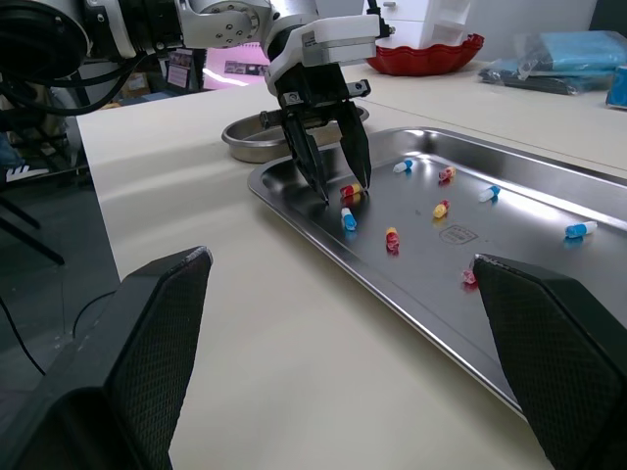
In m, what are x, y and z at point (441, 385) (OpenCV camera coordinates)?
(0.056, 0.065, 0.167)

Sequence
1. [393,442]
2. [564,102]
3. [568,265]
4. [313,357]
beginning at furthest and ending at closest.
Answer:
[564,102]
[568,265]
[313,357]
[393,442]

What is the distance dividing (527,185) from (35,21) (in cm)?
38.7

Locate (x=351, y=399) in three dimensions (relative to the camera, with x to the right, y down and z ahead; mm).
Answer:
(16, 70, 164)

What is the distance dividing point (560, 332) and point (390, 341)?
129 mm

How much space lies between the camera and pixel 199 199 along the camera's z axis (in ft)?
1.154

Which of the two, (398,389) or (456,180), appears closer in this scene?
(398,389)

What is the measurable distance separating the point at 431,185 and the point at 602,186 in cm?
12.4

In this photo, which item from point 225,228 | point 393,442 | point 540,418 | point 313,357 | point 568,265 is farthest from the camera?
point 225,228

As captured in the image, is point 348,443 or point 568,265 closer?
point 348,443

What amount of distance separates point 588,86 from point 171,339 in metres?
0.692

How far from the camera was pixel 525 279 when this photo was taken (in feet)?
0.255

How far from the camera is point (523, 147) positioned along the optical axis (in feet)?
1.326

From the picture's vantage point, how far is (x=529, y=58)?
611 millimetres

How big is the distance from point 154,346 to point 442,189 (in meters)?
0.304

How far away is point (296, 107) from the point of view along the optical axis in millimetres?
304

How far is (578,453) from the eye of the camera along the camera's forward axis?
0.210 ft

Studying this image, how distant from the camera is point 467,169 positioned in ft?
1.181

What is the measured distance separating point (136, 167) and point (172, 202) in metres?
0.120

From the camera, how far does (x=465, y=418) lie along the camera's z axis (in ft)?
0.501

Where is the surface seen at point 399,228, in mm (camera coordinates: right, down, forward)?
(63, -6, 285)

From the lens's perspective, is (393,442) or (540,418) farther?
(393,442)

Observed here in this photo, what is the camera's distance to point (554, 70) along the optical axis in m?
0.578
